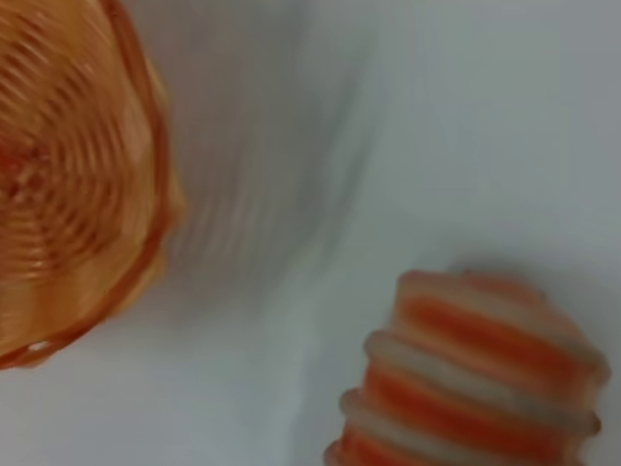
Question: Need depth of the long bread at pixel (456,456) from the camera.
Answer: approx. 8.0 in

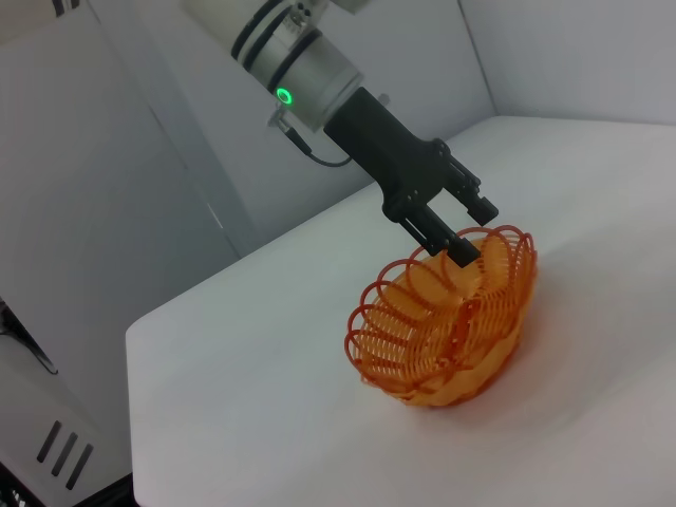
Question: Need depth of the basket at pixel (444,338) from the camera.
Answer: approx. 17.9 in

